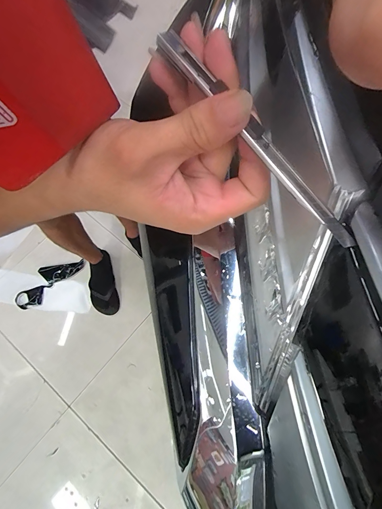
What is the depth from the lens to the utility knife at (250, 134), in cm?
14.8
